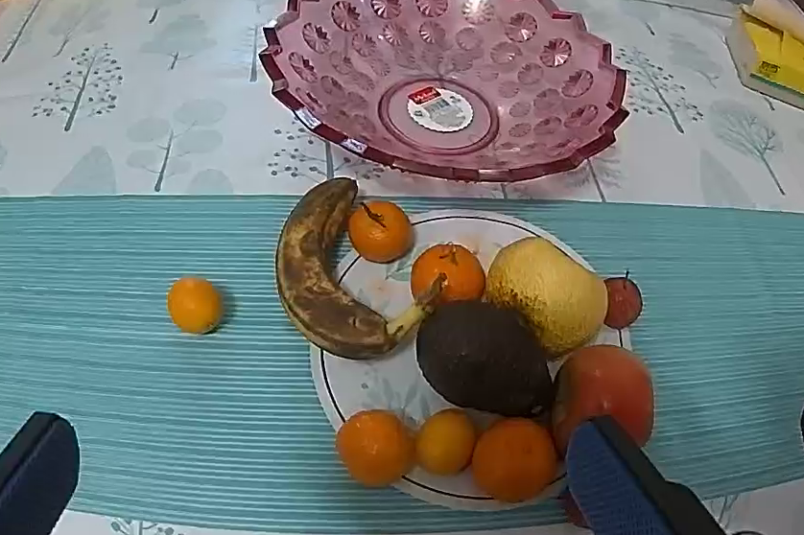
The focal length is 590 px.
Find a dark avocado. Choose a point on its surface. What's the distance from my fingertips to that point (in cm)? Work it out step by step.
Where the fingertips would meet: at (314, 407), depth ≈ 13.1 cm
Dark avocado: at (477, 357), depth ≈ 28.9 cm
Forward = object depth - fingertip depth = 28.9 - 13.1 = 15.8 cm
Right of the fingertips ≈ 8.2 cm
Down from the fingertips ≈ 1.8 cm
Distance = √(forward² + right² + down²) = √(15.8² + 8.2² + 1.8²) = 17.9 cm
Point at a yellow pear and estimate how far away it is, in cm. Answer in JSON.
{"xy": [544, 292], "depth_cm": 29.7}
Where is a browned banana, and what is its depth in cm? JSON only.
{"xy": [309, 274], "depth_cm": 34.2}
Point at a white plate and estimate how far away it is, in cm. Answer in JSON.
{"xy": [367, 383], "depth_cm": 33.4}
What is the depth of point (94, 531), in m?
0.283
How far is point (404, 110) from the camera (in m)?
0.466
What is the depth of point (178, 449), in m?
0.313
